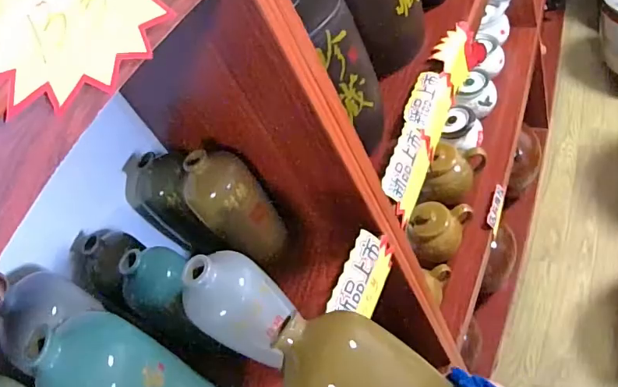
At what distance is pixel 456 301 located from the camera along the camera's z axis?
1.044 metres

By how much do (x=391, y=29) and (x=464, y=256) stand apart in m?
0.603

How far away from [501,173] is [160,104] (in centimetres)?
93.7

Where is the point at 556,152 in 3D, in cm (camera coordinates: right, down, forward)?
(104.8, -17.9, 184.2)

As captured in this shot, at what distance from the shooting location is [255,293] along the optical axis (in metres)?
0.453

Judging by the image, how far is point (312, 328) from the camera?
0.329 metres

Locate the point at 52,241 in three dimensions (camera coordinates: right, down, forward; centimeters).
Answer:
(-33.5, 6.0, 56.0)

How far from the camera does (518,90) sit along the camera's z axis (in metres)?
1.418

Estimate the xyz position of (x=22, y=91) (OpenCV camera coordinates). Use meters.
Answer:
(-0.160, -0.057, 0.227)

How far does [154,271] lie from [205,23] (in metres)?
0.260

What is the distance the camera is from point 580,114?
1.951 m

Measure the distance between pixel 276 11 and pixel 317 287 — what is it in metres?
0.354

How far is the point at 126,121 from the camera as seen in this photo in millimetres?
626

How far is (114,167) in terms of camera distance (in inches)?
24.49

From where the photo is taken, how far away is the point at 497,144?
4.248 ft

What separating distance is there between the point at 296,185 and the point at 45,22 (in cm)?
39.8

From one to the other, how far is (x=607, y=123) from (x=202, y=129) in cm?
193.9

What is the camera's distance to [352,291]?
56.3 cm
